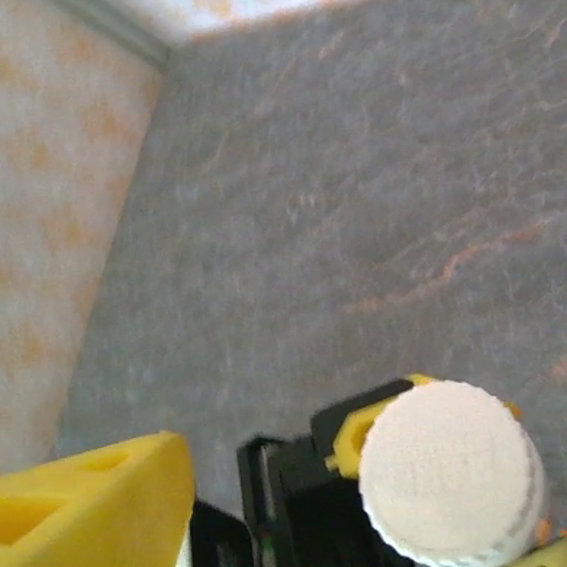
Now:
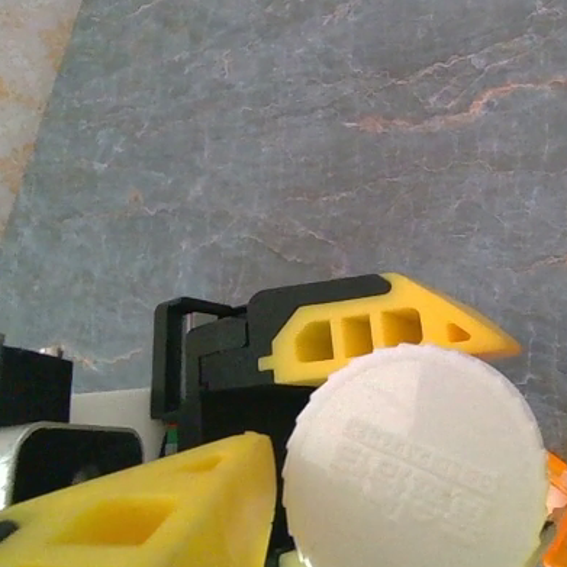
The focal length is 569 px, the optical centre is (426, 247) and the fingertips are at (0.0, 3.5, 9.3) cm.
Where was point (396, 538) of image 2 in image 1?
[443, 503]
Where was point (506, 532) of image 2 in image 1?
[510, 465]
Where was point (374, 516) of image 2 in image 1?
[425, 497]
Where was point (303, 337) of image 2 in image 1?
[356, 436]
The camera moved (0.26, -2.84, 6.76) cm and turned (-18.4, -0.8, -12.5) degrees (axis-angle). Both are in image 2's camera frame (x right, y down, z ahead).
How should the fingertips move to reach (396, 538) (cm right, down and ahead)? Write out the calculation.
In image 1: (443, 503)
Lens distortion: small
With the camera's turn undone = (443, 503) rotated by (18.4, 0.8, 12.5) degrees = (417, 305)
Shift in y = 305 − 538 = -233 px
Pixels from centre = 305 − 247 = 58 px
Depth = (focal length × move down − pixels from centre × move ahead) ÷ shift = (569 × (-2.84) − 58 × 6.76) ÷ (-233) = (-1615.96 − 392.08) ÷ (-233) = -2008.04 ÷ (-233) = 8.6 cm
Right of the camera = (x − centre x) × depth ÷ focal length = (396 − 426) × 8.6 ÷ 569 = -0.5 cm
Down from the camera = (y − centre y) × depth ÷ focal length = (538 − 247) × 8.6 ÷ 569 = 4.4 cm
From the fingertips = (right, down, depth) − fingertips = (-0.5, 4.4, 8.6) − (0.0, 3.5, 9.3) = (-0.5, 0.9, -0.7) cm
Would the fingertips close on that exact spot? yes
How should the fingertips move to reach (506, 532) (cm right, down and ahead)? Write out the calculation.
In image 1: (510, 465)
Lens distortion: small
With the camera's turn undone = (510, 465) rotated by (18.4, 0.8, 12.5) degrees = (485, 287)
Shift in y = 287 − 532 = -245 px
Pixels from centre = 287 − 247 = 40 px
Depth = (focal length × move down − pixels from centre × move ahead) ÷ shift = (569 × (-2.84) − 40 × 6.76) ÷ (-245) = (-1615.96 − 270.4) ÷ (-245) = -1886.36 ÷ (-245) = 7.7 cm
Right of the camera = (x − centre x) × depth ÷ focal length = (506 − 426) × 7.7 ÷ 569 = 1.1 cm
Down from the camera = (y − centre y) × depth ÷ focal length = (532 − 247) × 7.7 ÷ 569 = 3.9 cm
From the fingertips = (right, down, depth) − fingertips = (1.1, 3.9, 7.7) − (0.0, 3.5, 9.3) = (1.1, 0.4, -1.6) cm
Would the fingertips close on that exact spot? yes
